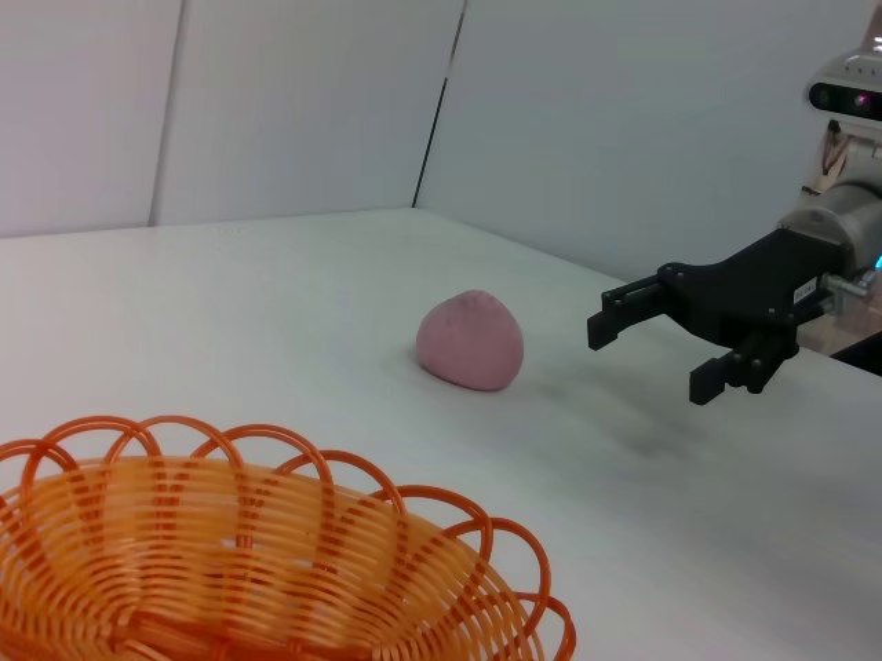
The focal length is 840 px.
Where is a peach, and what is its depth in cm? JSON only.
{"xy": [472, 340], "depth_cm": 48.2}
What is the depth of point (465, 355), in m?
0.482
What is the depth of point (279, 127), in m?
0.696
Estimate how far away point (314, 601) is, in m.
0.266
